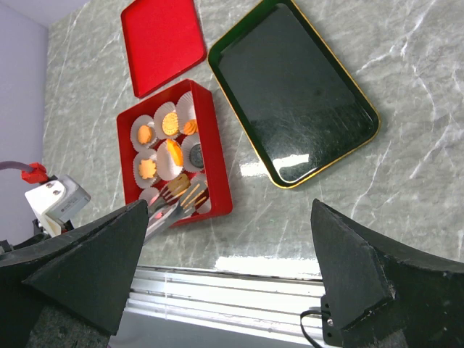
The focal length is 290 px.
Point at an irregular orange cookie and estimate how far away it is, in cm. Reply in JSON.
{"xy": [172, 146], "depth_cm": 55.3}
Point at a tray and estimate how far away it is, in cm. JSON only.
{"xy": [162, 30], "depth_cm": 63.8}
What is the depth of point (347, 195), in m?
0.42
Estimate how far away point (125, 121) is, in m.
0.60
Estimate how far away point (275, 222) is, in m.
0.47
